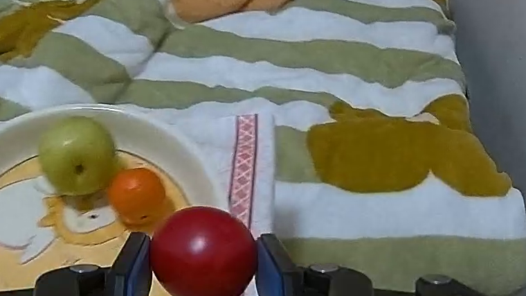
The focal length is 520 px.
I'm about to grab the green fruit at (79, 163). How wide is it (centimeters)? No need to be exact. 5 cm
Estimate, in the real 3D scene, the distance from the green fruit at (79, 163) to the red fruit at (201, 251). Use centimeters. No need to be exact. 21 cm
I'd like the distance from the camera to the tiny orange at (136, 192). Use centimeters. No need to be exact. 32 cm
